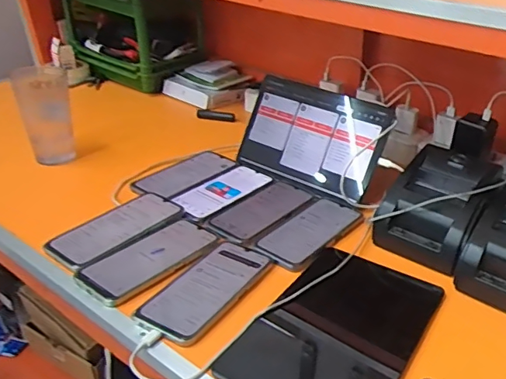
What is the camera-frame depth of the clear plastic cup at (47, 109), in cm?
84.5
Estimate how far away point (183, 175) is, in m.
0.81
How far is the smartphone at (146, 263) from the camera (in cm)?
62.6
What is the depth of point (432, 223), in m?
0.64
